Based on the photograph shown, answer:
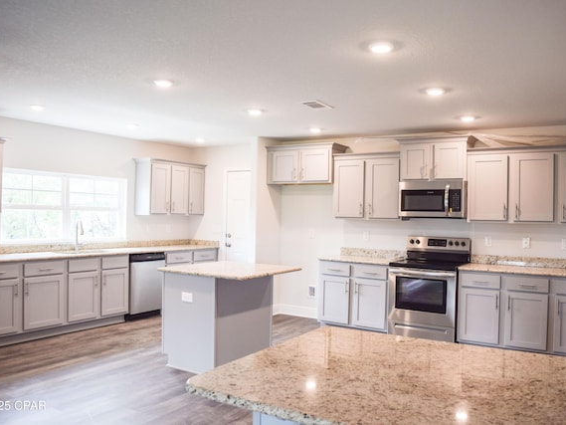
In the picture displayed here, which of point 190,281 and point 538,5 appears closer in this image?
point 538,5

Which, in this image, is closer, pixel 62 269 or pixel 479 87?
pixel 479 87

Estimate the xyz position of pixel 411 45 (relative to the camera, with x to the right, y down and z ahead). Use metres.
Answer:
(0.75, -0.98, 2.72)

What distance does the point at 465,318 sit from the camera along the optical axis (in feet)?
15.6

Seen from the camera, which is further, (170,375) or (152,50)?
(170,375)

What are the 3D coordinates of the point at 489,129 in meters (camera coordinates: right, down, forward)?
(2.35, -0.94, 5.25)

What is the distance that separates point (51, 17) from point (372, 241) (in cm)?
443

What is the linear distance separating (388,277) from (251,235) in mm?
1955

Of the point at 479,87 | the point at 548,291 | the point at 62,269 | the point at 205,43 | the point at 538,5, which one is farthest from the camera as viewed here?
the point at 62,269

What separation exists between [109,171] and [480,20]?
5277 millimetres

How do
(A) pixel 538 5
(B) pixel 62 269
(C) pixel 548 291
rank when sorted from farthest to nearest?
(B) pixel 62 269 → (C) pixel 548 291 → (A) pixel 538 5

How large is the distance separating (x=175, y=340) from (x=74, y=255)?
1926 millimetres

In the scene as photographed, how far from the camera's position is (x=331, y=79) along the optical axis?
3454mm

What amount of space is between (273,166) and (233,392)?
199 inches

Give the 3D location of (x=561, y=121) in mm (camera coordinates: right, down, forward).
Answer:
(2853, -927, 4712)

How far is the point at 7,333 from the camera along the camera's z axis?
15.5 feet

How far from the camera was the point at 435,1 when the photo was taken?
216cm

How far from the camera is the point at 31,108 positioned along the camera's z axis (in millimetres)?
4768

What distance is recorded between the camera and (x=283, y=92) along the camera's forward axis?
12.7ft

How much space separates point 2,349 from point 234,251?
3.22 metres

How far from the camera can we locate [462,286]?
4772mm

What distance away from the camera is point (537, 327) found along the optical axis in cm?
445

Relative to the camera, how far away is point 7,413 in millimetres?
3217
